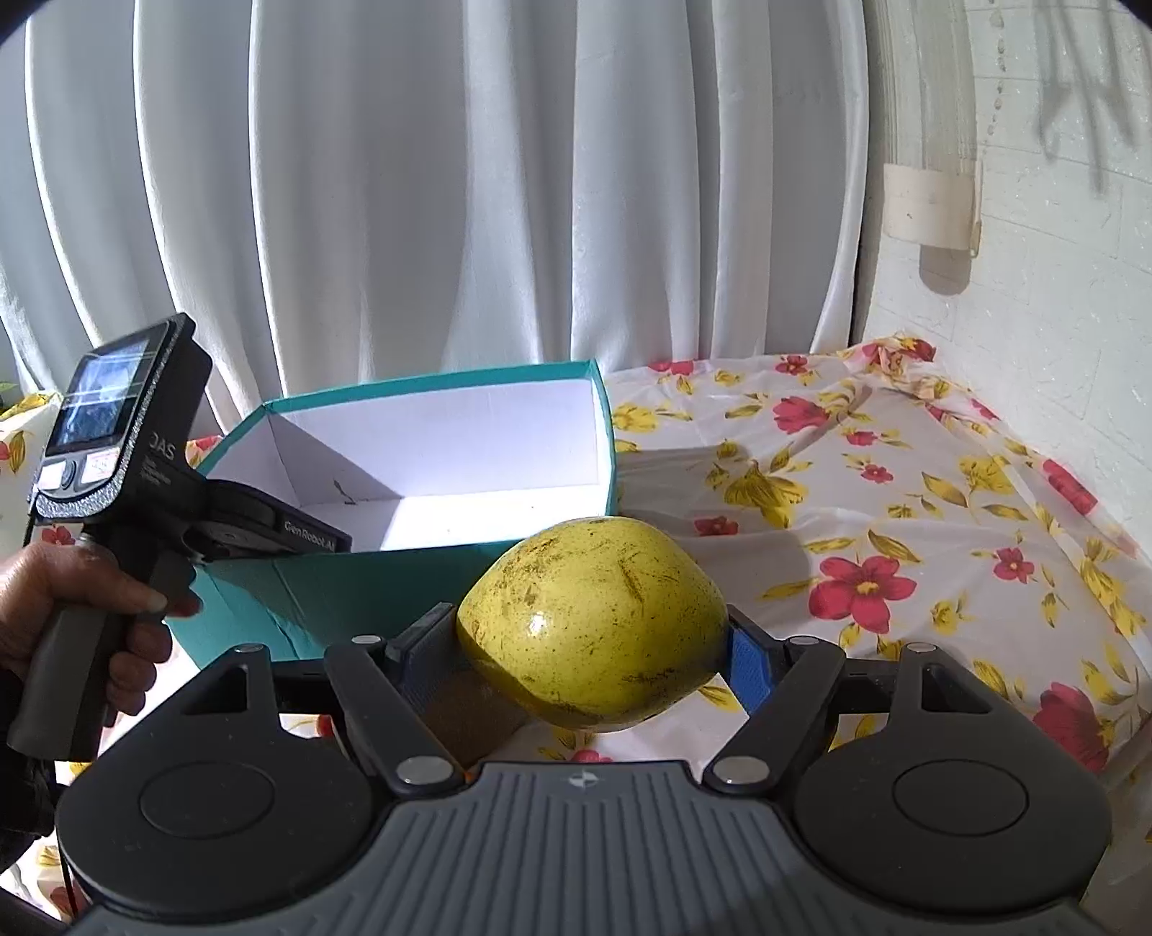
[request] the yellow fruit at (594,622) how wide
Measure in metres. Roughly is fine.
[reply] about 0.05 m
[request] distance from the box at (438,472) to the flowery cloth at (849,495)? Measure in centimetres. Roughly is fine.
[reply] about 34 cm
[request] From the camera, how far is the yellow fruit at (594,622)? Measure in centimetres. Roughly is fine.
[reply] about 10 cm
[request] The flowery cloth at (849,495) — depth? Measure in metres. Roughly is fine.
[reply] about 0.40 m
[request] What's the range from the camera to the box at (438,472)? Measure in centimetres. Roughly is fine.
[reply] about 44 cm
